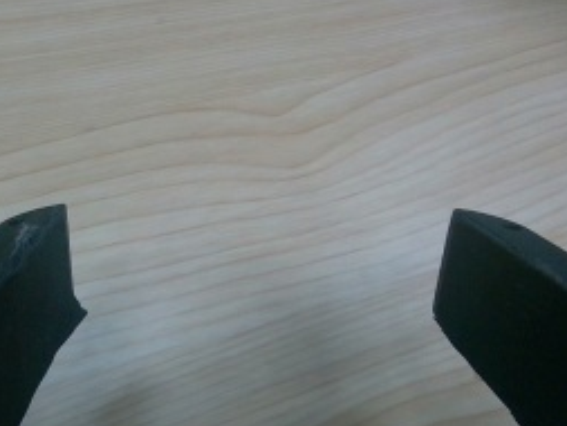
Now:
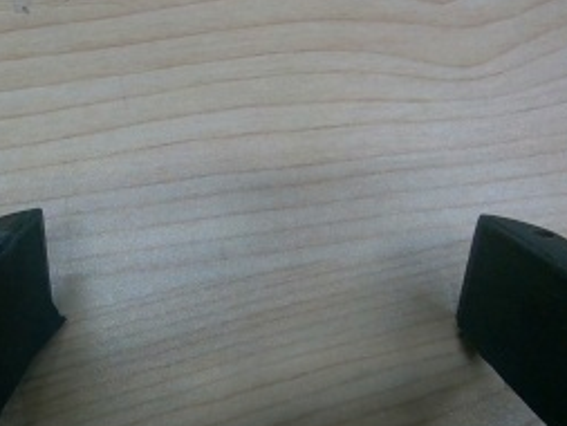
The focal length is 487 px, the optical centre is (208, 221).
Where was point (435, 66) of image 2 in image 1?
[271, 168]
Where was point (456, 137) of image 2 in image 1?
[287, 227]
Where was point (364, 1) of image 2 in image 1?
[213, 120]
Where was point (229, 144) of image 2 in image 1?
[98, 255]
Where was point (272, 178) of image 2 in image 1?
[133, 280]
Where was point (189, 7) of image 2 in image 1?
[66, 140]
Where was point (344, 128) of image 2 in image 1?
[194, 230]
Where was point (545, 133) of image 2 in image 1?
[360, 215]
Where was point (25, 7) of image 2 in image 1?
out of view
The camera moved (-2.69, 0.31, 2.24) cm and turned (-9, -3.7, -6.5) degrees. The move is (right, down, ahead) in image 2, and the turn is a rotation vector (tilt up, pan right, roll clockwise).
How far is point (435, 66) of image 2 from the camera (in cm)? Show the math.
In image 1: (271, 168)
Lens distortion: small
With the camera's turn undone = (271, 168) rotated by (9, 3.7, 6.5) degrees = (316, 97)
Shift in x = 316 - 435 = -119 px
Pixels from centre = 316 - 208 = 108 px
Depth = (focal length · move right - pixels from centre · move ahead) / shift = (487 · (-2.69) - 108 · 2.24) / (-119) = (-1310.03 - 241.92) / (-119) = -1551.95 / (-119) = 13.0 cm
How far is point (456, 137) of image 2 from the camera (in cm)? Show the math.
In image 1: (287, 227)
Lens distortion: small
With the camera's turn undone = (287, 227) rotated by (9, 3.7, 6.5) degrees = (324, 161)
Shift in x = 324 - 456 = -132 px
Pixels from centre = 324 - 208 = 116 px
Depth = (focal length · move right - pixels from centre · move ahead) / shift = (487 · (-2.69) - 116 · 2.24) / (-132) = (-1310.03 - 259.84) / (-132) = -1569.87 / (-132) = 11.9 cm
